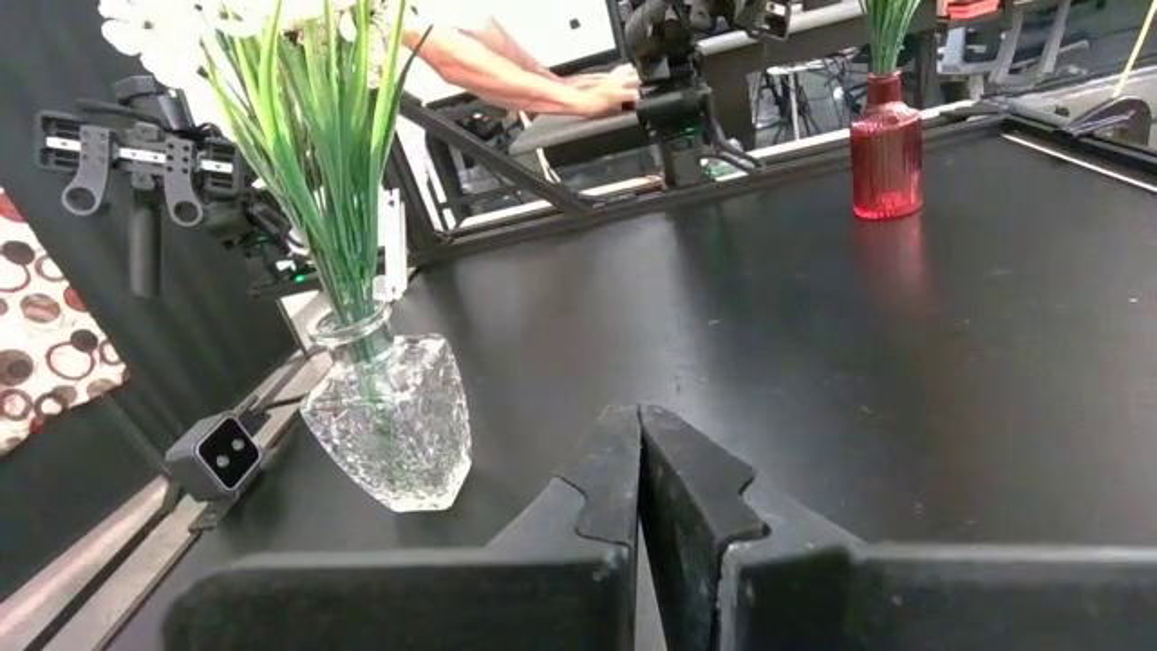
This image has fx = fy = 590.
[request] If a line-scan sensor read this frame column by column starting from the left edge, which would it capture first, the small vase @ (384, 407) or the red vase @ (886, 129)?
[reply] The small vase
[request] Would `dist(the red vase @ (886, 129)) < dist(the small vase @ (384, 407))` evaluate to true, with dist measured from the camera?
[reply] No
[request] If the gripper were lined up over the red vase @ (886, 129) but meant to reach the small vase @ (384, 407), which way should it shift in the image, right or left?
[reply] Left
[request] With equal real widths, which would appear wider in the image: the red vase @ (886, 129) or the small vase @ (384, 407)?
[reply] The small vase
